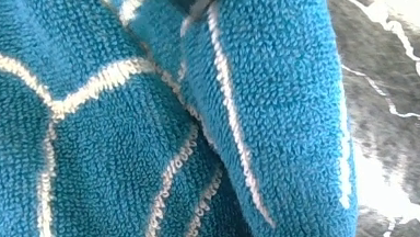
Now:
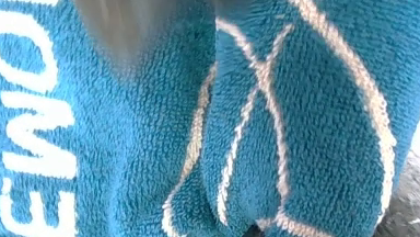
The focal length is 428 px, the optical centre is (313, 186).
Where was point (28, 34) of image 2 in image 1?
out of view
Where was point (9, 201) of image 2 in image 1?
out of view
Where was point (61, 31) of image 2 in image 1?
out of view
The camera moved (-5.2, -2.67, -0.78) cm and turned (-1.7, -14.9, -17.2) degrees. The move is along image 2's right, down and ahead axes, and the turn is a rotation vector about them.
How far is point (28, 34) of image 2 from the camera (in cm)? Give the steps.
In image 1: out of view, so can't triangulate
Depth by eye ≈ 13.2 cm
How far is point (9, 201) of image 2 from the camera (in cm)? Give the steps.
In image 1: out of view, so can't triangulate
Depth by eye ≈ 14.7 cm
